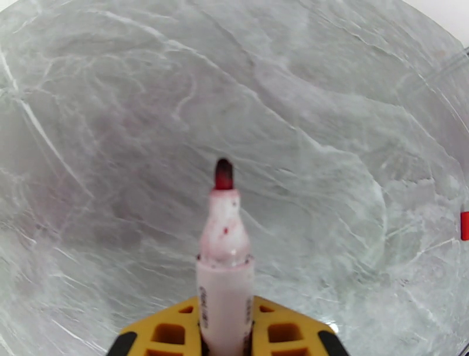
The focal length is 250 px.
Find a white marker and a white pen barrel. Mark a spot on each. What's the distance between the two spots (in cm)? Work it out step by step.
White marker: at (225, 261), depth ≈ 5.6 cm
White pen barrel: at (225, 288), depth ≈ 5.6 cm
Gap across the image ≈ 0.7 cm
Depth gap = 5.6 - 5.6 = 0.0 cm
Distance = √(gap across the image² + depth gap²) = √(0.7² + 0.0²) = 0.7 cm
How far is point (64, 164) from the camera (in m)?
0.151
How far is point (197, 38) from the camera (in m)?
0.177
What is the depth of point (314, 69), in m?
0.189
